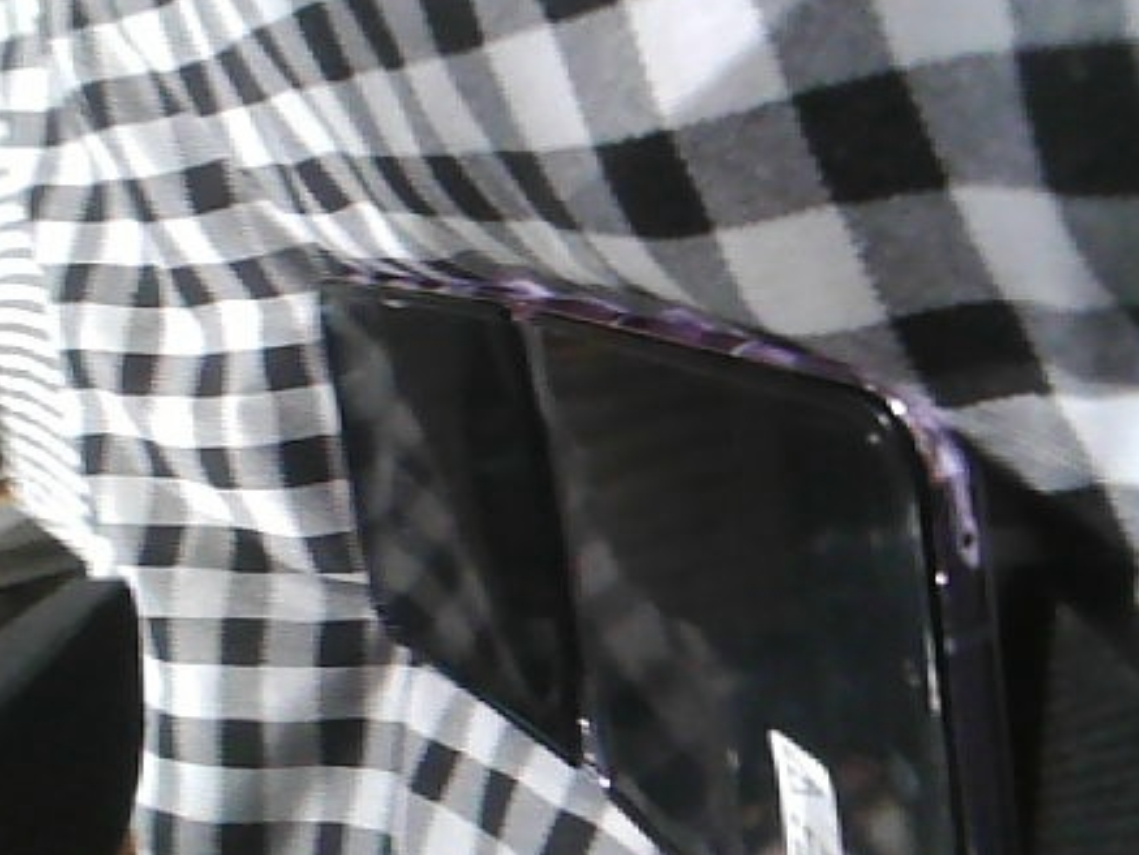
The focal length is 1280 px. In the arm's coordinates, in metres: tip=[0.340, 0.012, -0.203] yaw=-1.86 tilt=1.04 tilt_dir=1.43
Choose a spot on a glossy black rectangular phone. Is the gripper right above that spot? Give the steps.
Glossy black rectangular phone: at (759, 624)
Going straight down, the gripper lands at: (576, 666)
Error right in the image ≈ 0.003 m
Error up in the image ≈ 0.000 m
Image right, in the arm's axes = (cos(yaw), sin(yaw)) = (cos(-1.86), sin(-1.86)) = (-0.285, -0.958)
Image up, in the arm's axes = (-sin(yaw), cos(yaw)) = (0.958, -0.285)
Move = error right · image right + error up · image up = 0.003 · (-0.285, -0.958) + 0.000 · (0.958, -0.285) = (-0.001, -0.003) m
Target = tip + move = (0.340, 0.012) + (-0.001, -0.003) = (0.339, 0.009) m
Length of the move = √((-0.001)² + (-0.003)²) = 0.003 m
Lined up (within 0.02 m)? 0.003 < 0.02, so yes
